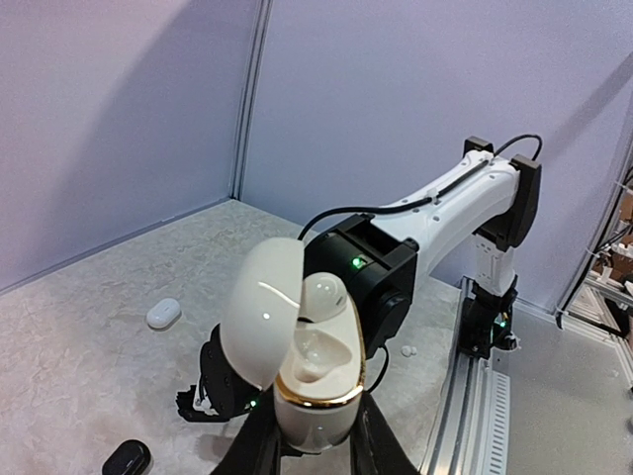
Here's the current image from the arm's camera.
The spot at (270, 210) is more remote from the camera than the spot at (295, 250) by 96.2 centimetres.
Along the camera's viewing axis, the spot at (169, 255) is 67.0 centimetres out.
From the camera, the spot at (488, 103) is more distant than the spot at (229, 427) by 31.1 centimetres.
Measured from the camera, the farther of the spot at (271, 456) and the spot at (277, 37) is the spot at (277, 37).
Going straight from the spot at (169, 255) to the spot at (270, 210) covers 43.1 centimetres.
